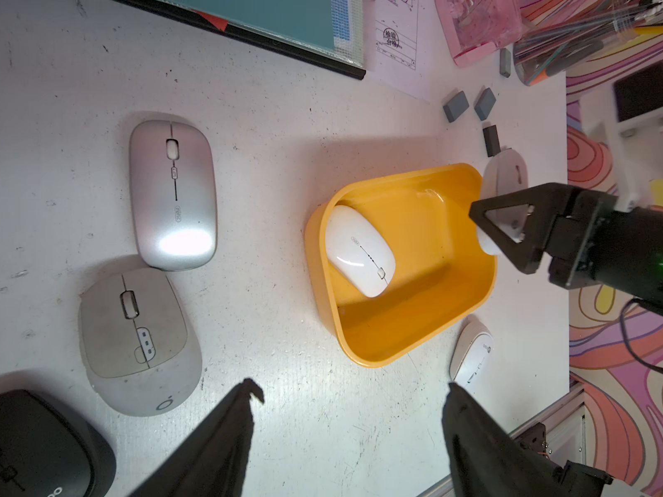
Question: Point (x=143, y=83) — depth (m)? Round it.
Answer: 0.23 meters

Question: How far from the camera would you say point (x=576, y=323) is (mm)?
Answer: 640 millimeters

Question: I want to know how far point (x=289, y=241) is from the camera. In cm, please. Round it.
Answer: 29 centimeters

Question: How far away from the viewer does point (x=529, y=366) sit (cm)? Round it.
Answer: 51 centimeters

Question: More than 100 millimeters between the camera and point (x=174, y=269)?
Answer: yes

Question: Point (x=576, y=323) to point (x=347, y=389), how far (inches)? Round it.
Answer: 26 inches

